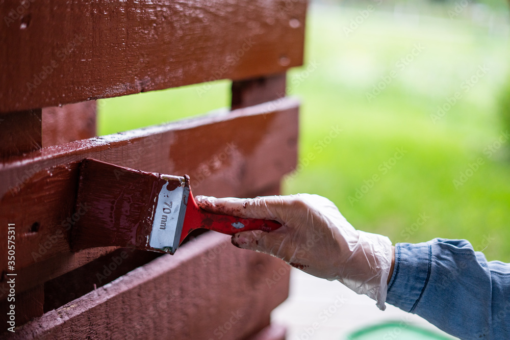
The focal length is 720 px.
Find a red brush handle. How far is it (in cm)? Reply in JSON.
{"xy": [221, 221], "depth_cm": 63.8}
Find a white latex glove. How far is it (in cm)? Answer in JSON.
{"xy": [313, 239], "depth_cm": 68.0}
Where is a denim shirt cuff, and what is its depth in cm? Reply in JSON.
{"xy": [409, 275], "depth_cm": 70.7}
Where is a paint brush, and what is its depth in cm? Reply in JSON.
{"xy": [143, 210], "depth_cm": 59.3}
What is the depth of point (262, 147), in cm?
82.9
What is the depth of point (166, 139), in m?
0.662
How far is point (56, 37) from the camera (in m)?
0.543
